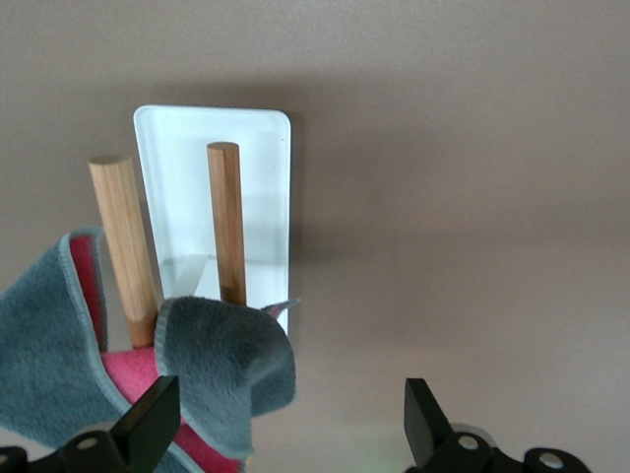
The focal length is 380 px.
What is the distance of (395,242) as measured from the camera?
318 mm

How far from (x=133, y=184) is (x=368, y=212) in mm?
188

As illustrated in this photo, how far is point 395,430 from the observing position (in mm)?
438

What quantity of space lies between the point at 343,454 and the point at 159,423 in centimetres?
38.8

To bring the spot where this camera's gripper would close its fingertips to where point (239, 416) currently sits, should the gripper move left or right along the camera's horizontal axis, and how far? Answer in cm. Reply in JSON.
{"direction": "left", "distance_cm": 2.7}

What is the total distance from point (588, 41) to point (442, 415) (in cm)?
26.8

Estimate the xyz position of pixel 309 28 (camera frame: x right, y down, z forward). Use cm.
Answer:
(-0.5, -13.5, 24.0)

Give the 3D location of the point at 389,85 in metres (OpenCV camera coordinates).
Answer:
(0.048, -0.106, 0.259)

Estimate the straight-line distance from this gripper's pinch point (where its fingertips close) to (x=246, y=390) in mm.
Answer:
31

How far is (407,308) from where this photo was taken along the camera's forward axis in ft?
1.157

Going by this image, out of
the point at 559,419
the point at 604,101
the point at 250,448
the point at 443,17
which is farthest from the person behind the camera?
the point at 559,419

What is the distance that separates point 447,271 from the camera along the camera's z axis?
33.5cm

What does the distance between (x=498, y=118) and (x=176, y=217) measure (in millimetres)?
251

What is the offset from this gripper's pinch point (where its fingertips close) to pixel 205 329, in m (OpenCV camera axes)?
(-0.043, -0.020, 0.017)

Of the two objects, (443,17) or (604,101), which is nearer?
(443,17)

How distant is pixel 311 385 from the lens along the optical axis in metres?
0.395

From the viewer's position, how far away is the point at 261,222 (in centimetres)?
30.0

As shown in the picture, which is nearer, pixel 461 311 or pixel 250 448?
pixel 250 448

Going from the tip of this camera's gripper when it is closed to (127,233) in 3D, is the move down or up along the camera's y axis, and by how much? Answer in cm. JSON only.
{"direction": "up", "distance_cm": 6.5}

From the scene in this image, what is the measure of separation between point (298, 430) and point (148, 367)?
29.9 centimetres

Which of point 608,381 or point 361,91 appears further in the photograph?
point 608,381

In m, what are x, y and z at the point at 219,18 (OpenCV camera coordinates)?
(-0.062, -0.138, 0.235)

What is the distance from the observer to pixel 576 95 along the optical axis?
0.878 feet

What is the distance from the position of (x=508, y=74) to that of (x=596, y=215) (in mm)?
148

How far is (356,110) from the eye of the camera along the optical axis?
266 mm

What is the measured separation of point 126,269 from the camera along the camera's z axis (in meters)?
0.167

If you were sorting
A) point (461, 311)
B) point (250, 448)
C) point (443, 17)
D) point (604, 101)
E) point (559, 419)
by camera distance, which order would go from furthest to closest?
point (559, 419) → point (461, 311) → point (604, 101) → point (443, 17) → point (250, 448)
